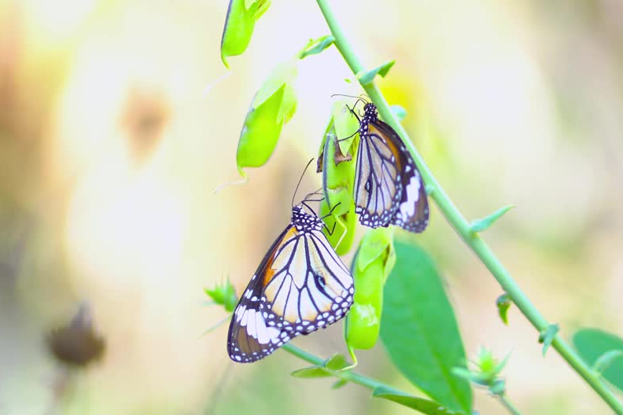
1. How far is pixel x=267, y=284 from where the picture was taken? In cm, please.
29.3 cm
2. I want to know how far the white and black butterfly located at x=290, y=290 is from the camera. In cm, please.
28.5 cm
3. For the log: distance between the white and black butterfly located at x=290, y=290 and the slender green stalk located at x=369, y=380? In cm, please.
3.5 cm
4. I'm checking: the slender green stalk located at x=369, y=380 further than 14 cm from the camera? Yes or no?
yes
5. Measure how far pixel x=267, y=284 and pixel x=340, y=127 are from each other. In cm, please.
5.5 cm
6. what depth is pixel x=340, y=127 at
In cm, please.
26.3 cm
